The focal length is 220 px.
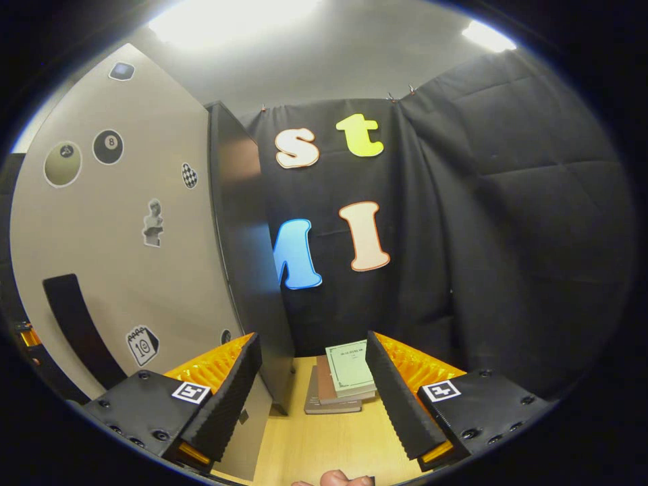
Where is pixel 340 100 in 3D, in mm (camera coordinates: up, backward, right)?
(852, -910, 99)

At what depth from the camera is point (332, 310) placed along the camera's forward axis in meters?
0.857

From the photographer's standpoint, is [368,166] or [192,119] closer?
[192,119]

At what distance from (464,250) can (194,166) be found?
2.702 ft

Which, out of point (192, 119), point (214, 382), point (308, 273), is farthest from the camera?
point (308, 273)

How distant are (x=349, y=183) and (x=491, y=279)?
69.3cm

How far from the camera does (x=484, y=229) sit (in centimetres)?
58.2

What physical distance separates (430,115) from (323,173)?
0.585 m

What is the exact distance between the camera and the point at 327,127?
0.891 m

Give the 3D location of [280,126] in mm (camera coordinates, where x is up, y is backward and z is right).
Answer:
(619, -860, -195)

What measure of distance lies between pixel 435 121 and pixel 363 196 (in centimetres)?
51.3

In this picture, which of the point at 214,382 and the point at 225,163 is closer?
the point at 214,382

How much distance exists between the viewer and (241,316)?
36.5 centimetres

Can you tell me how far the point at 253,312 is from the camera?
16.79 inches

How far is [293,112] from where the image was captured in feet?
2.883

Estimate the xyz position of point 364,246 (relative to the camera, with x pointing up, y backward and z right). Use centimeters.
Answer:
(-1.7, -87.1, 16.7)

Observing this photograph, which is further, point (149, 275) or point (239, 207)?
point (239, 207)

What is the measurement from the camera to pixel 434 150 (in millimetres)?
739

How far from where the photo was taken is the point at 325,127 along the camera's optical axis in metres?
0.891

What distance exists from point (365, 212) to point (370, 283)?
33.0 cm

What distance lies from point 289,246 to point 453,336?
2.672 ft

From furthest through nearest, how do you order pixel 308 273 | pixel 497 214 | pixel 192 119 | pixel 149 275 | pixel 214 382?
pixel 308 273 > pixel 497 214 > pixel 192 119 > pixel 149 275 > pixel 214 382

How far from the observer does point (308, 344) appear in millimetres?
839
